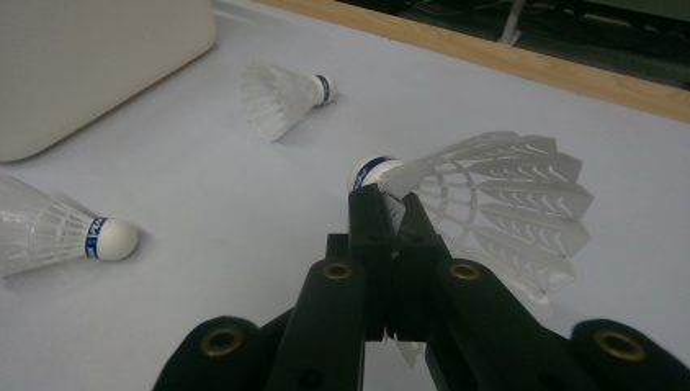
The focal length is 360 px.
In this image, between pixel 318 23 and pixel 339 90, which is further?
pixel 318 23

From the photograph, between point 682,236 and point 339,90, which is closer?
point 682,236

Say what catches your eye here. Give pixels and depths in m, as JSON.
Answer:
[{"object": "feathers", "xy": [479, 203], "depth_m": 0.156}]

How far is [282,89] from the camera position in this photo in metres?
0.297

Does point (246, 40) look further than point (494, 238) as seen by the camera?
Yes

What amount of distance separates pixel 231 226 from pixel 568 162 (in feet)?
0.658

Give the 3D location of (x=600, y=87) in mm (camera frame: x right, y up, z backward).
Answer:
(274, 116, -379)

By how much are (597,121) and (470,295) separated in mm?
331

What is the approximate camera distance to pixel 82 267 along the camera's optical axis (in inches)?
8.81

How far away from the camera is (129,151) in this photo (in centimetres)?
29.1

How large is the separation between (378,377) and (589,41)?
198.3 cm

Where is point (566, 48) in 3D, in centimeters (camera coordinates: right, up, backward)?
(99.9, 66.4, -159.3)

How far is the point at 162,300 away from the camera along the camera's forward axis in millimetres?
211

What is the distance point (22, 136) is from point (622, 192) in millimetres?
453

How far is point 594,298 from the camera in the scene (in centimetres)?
21.2

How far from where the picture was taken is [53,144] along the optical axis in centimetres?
29.5

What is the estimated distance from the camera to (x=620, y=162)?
0.282m

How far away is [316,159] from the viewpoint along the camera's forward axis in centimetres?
28.6
